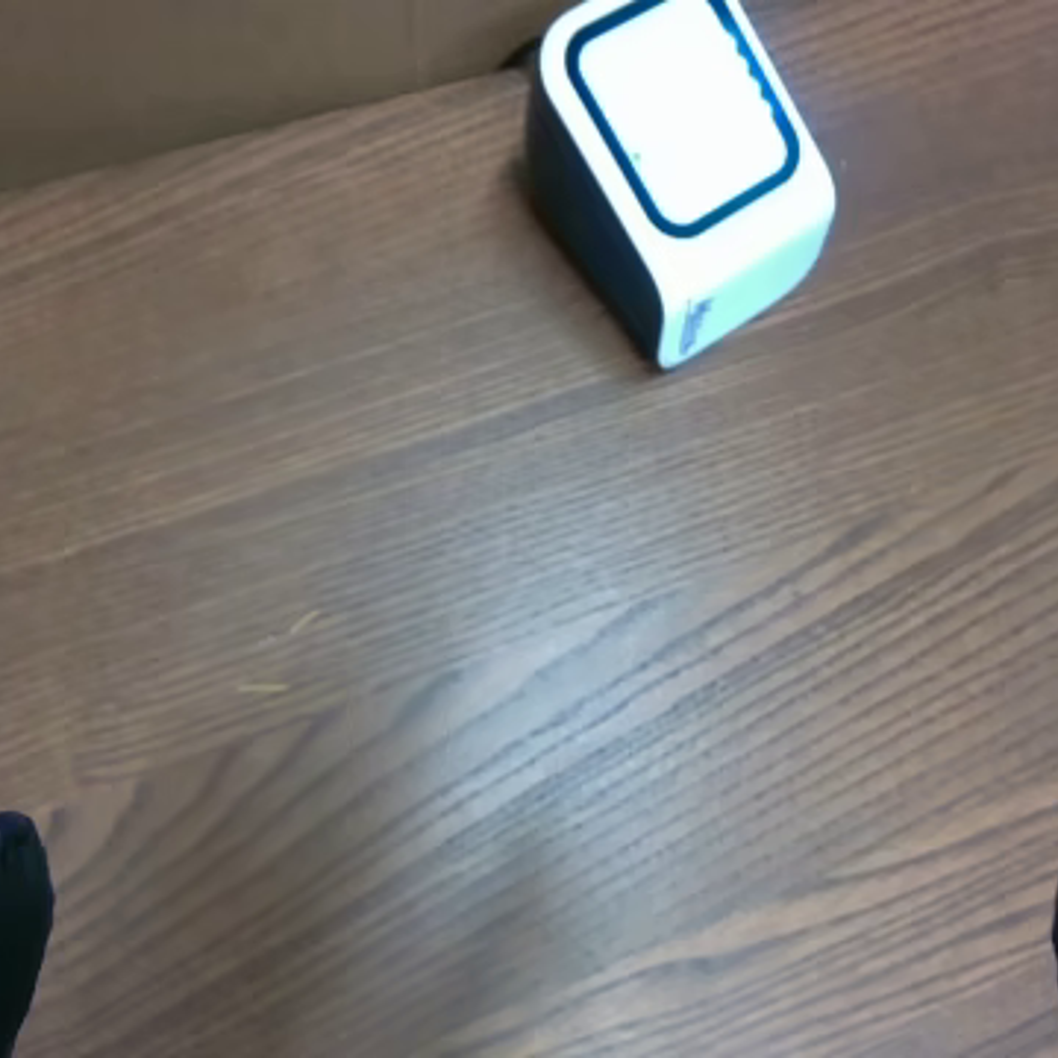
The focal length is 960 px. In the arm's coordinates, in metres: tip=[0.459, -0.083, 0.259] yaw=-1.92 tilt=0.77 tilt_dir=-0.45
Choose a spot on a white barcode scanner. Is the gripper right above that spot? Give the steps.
White barcode scanner: pixel (683, 186)
Spot straight below the gripper: (464, 846)
Offset right in the picture ~ 0.071 m
Offset up in the picture ~ 0.234 m
Picture right, in the arm's axes = (cos(yaw), sin(yaw)) = (cos(-1.92), sin(-1.92)) = (-0.342, -0.940)
Picture up, in the arm's axes = (-sin(yaw), cos(yaw)) = (0.940, -0.342)
Move = offset right * picture right + offset up * picture up = 0.071 * (-0.342, -0.940) + 0.234 * (0.940, -0.342) = (0.196, -0.147) m
Goal = tip + move = (0.459, -0.083) + (0.196, -0.147) = (0.655, -0.230) m
Distance to move = sqrt(0.196**2 + (-0.147)**2) = 0.245 m
Lined up (within 0.02 m)? 0.245 >= 0.02, so no
